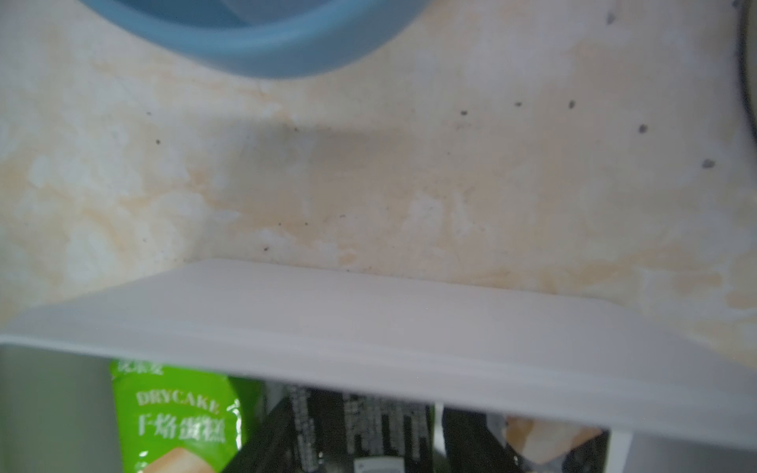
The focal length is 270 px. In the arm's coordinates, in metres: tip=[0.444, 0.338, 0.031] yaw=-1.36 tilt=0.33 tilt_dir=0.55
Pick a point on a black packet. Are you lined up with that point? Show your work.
Black packet: pixel (343, 440)
Where the gripper would land: (375, 397)
Error right in the image: about -0.007 m
Error up in the image: about 0.000 m
Image right, in the arm's axes = (cos(yaw), sin(yaw)) = (cos(-1.36), sin(-1.36)) = (0.209, -0.978)
Image up, in the arm's axes = (-sin(yaw), cos(yaw)) = (0.978, 0.209)
Move = error right * image right + error up * image up = -0.007 * (0.209, -0.978) + 0.000 * (0.978, 0.209) = (-0.001, 0.007) m
New position = tip + move = (0.444, 0.338) + (-0.001, 0.007) = (0.443, 0.345) m
Length of the move = sqrt((-0.001)^2 + 0.007^2) = 0.007 m
Lined up (within 0.02 m)? 0.007 < 0.02, so yes
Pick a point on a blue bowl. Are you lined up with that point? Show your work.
Blue bowl: pixel (295, 38)
Where the gripper would land: (375, 397)
Error right in the image: about -0.012 m
Error up in the image: about 0.094 m
Image right, in the arm's axes = (cos(yaw), sin(yaw)) = (cos(-1.36), sin(-1.36)) = (0.209, -0.978)
Image up, in the arm's axes = (-sin(yaw), cos(yaw)) = (0.978, 0.209)
Move = error right * image right + error up * image up = -0.012 * (0.209, -0.978) + 0.094 * (0.978, 0.209) = (0.089, 0.031) m
New position = tip + move = (0.444, 0.338) + (0.089, 0.031) = (0.533, 0.369) m
Length of the move = sqrt(0.089^2 + 0.031^2) = 0.094 m
Lined up (within 0.02 m)? 0.094 >= 0.02, so no
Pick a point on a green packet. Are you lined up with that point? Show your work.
Green packet: pixel (187, 414)
Where the gripper would land: (375, 397)
Error right in the image: about -0.055 m
Error up in the image: about 0.004 m
Image right, in the arm's axes = (cos(yaw), sin(yaw)) = (cos(-1.36), sin(-1.36)) = (0.209, -0.978)
Image up, in the arm's axes = (-sin(yaw), cos(yaw)) = (0.978, 0.209)
Move = error right * image right + error up * image up = -0.055 * (0.209, -0.978) + 0.004 * (0.978, 0.209) = (-0.008, 0.055) m
New position = tip + move = (0.444, 0.338) + (-0.008, 0.055) = (0.436, 0.393) m
Length of the move = sqrt((-0.008)^2 + 0.055^2) = 0.056 m
Lined up (within 0.02 m)? 0.056 >= 0.02, so no
